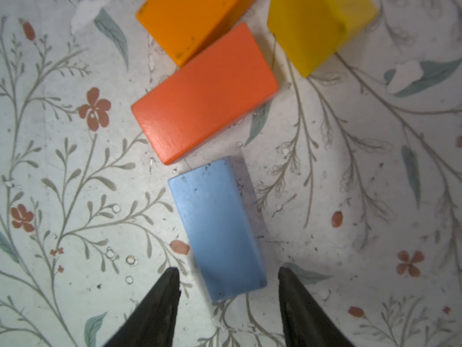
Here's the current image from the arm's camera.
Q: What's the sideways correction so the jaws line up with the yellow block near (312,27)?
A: Around 1 in to the right.
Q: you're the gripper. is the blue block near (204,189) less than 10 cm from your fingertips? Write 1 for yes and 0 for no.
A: 1
